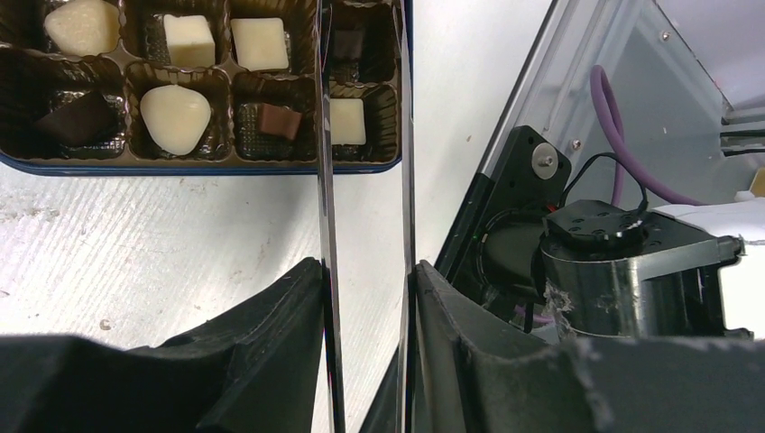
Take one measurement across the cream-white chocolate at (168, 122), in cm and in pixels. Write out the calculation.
Actual size ≈ 3.2 cm
Opposite edges: (157, 144), (187, 88)
Apparent size = √((187 − 157)² + (144 − 88)²) = 64 px
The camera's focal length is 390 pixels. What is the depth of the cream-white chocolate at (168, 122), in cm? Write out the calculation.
Distance from the camera = focal length × actual size ÷ apparent size = 390 × 3.2 ÷ 64 = 19.5 cm
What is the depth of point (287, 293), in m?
0.105
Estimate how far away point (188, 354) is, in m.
0.054
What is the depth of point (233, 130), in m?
0.190
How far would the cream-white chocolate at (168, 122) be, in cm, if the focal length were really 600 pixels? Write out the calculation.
Distance from the camera = focal length × actual size ÷ apparent size = 600 × 3.2 ÷ 64 = 30.0 cm
